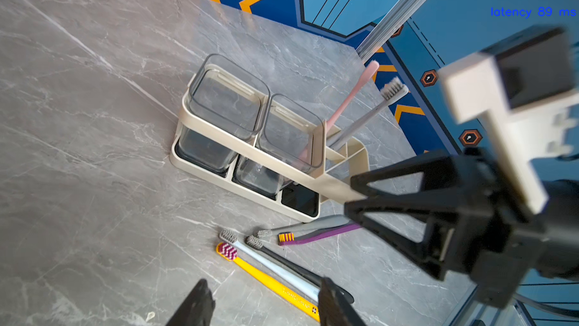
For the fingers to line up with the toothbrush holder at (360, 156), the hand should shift 123 millimeters to the right.
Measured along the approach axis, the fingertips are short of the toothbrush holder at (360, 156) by 193 millimeters.
